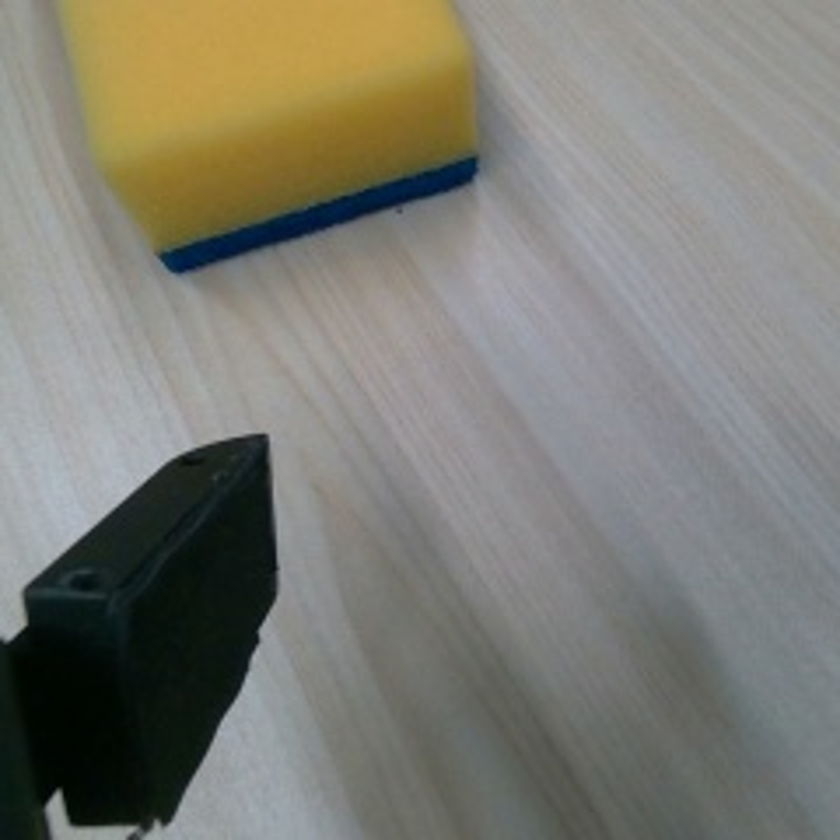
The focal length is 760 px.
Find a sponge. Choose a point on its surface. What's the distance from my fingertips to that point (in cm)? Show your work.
Where the fingertips would meet: at (548, 463), depth ≈ 11.2 cm
Sponge: at (281, 110), depth ≈ 13.3 cm
Forward = object depth - fingertip depth = 13.3 - 11.2 = 2.1 cm
Right of the fingertips ≈ -4.5 cm
Down from the fingertips ≈ -6.1 cm
Total distance = √(forward² + right² + down²) = √(2.1² + (-4.5)² + (-6.1)²) = 7.9 cm
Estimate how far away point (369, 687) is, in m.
0.13
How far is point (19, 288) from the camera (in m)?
0.16
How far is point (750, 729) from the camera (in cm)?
12.4
